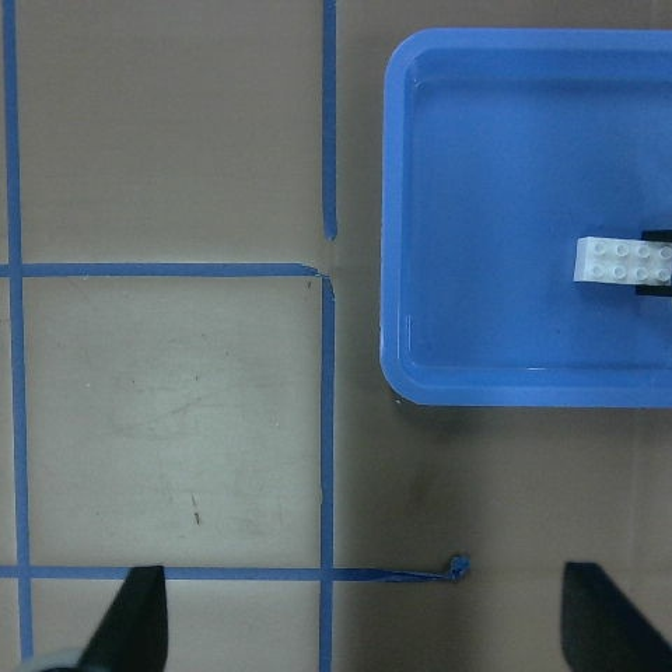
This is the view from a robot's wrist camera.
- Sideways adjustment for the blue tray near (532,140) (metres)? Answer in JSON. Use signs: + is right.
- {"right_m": 0.149}
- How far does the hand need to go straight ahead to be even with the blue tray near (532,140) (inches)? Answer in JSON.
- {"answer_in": 13.5}
